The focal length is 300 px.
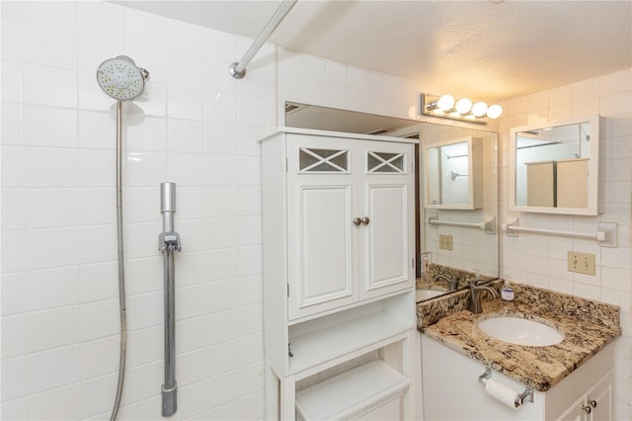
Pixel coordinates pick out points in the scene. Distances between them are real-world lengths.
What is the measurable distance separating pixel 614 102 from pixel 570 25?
0.71 m

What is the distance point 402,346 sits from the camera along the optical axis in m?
1.46

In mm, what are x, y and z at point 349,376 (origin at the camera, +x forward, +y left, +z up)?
(1456, -159, -797)

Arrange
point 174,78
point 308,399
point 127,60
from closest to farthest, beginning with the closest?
point 127,60 < point 174,78 < point 308,399

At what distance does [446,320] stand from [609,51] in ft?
4.62

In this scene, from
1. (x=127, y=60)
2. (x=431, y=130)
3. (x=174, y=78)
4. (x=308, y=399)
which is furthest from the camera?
(x=431, y=130)

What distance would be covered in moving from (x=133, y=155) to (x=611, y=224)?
2.15m

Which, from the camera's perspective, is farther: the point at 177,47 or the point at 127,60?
the point at 177,47

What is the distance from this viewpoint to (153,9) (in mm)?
1011

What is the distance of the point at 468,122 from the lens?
6.00 feet

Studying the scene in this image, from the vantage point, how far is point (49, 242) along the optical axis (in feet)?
3.00

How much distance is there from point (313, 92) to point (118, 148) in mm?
802

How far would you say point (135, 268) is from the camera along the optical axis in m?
1.03

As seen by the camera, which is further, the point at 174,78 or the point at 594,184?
the point at 594,184

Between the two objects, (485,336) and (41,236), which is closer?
(41,236)

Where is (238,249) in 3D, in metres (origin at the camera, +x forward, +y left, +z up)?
(1.21, 0.31, -0.16)

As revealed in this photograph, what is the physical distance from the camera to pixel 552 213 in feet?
5.53

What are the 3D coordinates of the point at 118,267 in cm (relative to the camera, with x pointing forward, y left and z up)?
(99, 65, -19)

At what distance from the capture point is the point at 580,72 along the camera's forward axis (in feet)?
4.93

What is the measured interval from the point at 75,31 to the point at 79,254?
0.69 meters

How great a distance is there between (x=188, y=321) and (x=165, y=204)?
1.44 feet

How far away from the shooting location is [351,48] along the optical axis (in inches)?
50.2

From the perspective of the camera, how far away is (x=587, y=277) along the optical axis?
1599 millimetres
